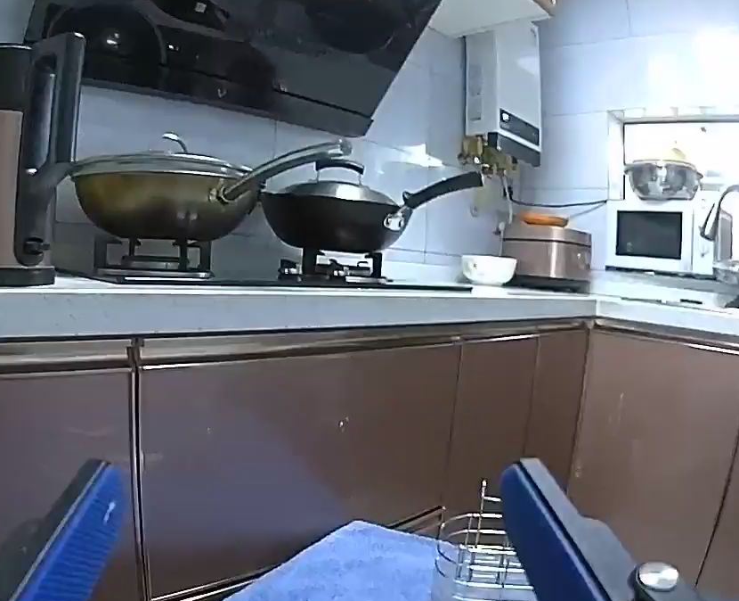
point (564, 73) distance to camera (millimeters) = 1926
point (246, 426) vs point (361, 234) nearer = point (246, 426)
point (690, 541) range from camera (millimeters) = 1104
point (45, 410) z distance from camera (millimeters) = 456
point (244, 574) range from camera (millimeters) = 643
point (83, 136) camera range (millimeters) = 945
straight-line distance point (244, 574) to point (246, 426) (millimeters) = 212
